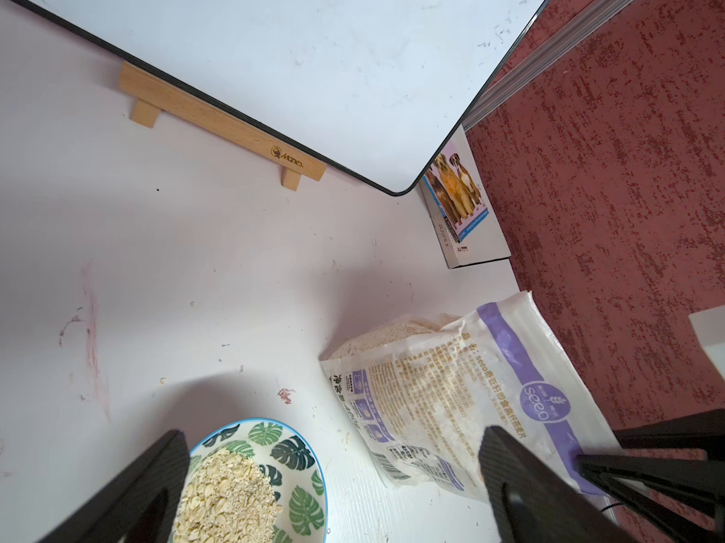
How much distance separates the camera from the surface at (490, 477) in m?
Answer: That's 0.095 m.
Is it the case that the surface at (153, 24) is closer to the camera than the surface at (316, 201)?
Answer: yes
What's the camera's distance to the surface at (103, 243) in m?
Answer: 0.226 m from the camera.
Find the distance between the surface at (363, 19) and the surface at (325, 350). Report lengths in m.
Answer: The distance is about 0.300 m.
Give me the range from the camera to the surface at (325, 350). Report lengths in m.
Answer: The depth is 0.331 m.
What depth does the camera see the surface at (175, 255) at in m?
Answer: Depth: 0.259 m.
Measure the surface at (153, 24) to the surface at (175, 255), straight line. Report lengths in m.
Answer: It's about 0.172 m.
What depth would a depth sensor at the camera report for the surface at (363, 19) in m?
Answer: Estimated at 0.273 m.
